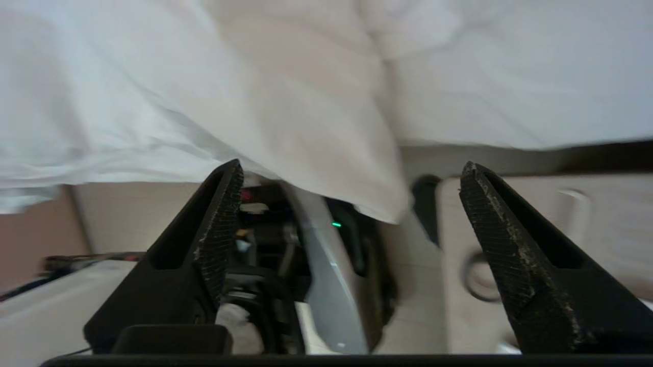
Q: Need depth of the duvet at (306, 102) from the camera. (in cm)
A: 24.8 centimetres
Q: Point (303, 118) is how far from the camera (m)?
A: 0.250 metres
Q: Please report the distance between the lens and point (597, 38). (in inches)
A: 9.4 inches
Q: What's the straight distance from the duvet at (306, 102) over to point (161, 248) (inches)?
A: 7.2 inches
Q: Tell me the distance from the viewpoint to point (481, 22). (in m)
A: 0.259 metres
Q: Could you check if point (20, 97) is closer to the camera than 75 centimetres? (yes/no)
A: yes
